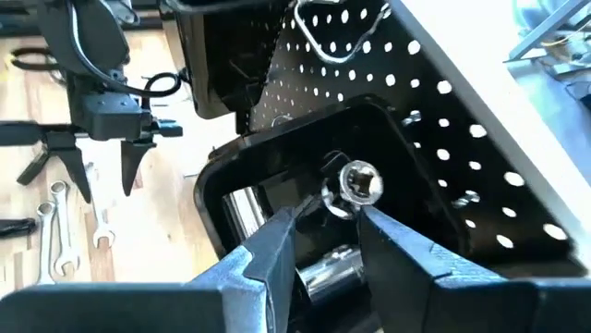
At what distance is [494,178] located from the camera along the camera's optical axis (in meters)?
0.128

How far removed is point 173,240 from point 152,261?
0.131ft

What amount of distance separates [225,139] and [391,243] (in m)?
0.518

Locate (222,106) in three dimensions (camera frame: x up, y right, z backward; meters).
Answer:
(0.059, -0.077, -0.288)

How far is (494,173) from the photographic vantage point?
0.127 meters

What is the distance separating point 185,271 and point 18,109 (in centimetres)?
38.7

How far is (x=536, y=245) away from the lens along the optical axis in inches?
4.71

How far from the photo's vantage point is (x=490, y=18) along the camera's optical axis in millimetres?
2354

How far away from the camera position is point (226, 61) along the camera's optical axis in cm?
23.4

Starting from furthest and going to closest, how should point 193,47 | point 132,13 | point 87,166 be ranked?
1. point 132,13
2. point 87,166
3. point 193,47

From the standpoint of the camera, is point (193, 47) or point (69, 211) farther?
point (69, 211)

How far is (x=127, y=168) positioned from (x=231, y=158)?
1.005 ft

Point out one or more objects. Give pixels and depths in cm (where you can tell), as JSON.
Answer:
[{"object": "peg board", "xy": [443, 102], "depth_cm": 13.7}, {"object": "small shiny socket", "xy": [358, 181]}, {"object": "black bin", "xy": [276, 176]}]

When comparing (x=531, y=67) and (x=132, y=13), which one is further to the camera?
(x=531, y=67)

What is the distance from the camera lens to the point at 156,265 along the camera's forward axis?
17.72 inches

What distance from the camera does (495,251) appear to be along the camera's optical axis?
0.139 m

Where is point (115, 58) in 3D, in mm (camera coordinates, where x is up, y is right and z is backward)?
(103, -175, -279)

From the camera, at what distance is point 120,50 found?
0.915 feet
